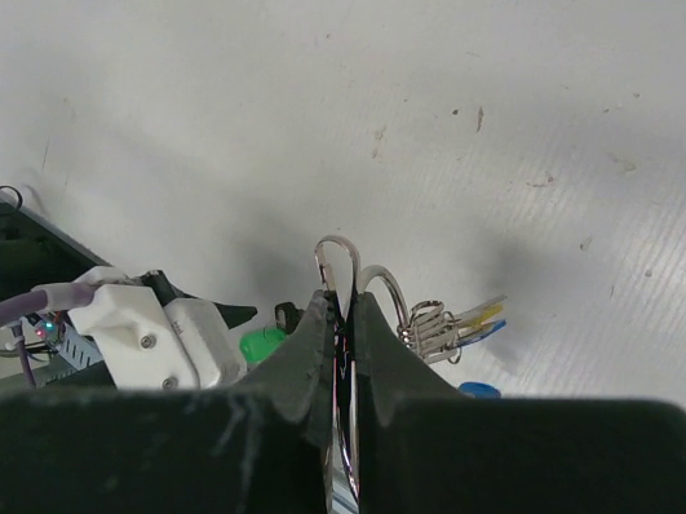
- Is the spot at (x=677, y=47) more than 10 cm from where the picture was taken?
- yes
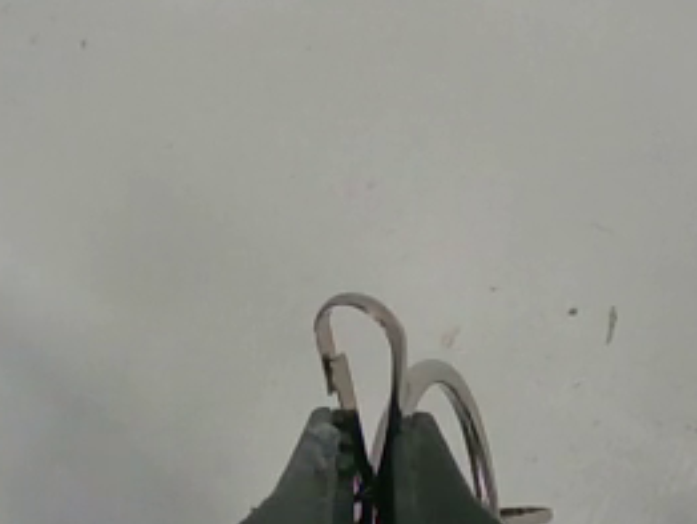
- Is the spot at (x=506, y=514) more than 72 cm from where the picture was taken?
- no
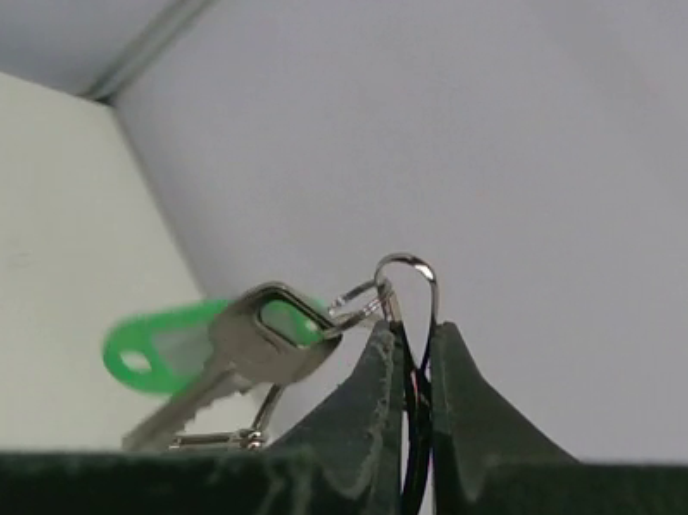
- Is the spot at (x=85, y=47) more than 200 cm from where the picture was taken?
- no
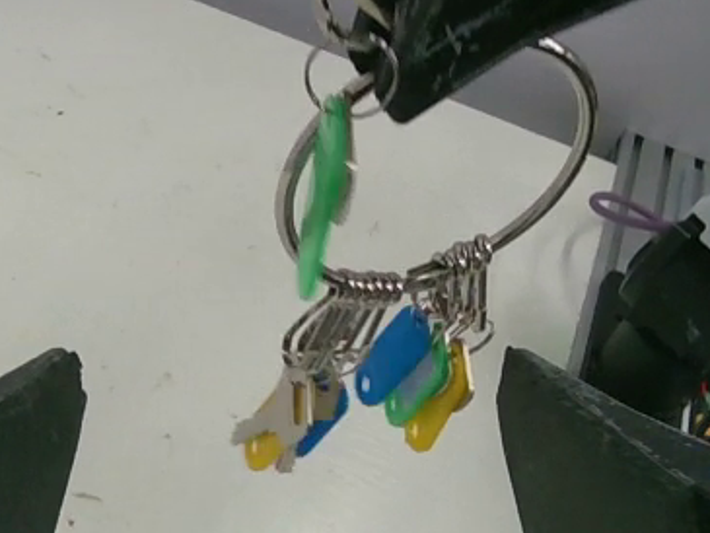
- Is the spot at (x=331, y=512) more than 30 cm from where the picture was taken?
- yes
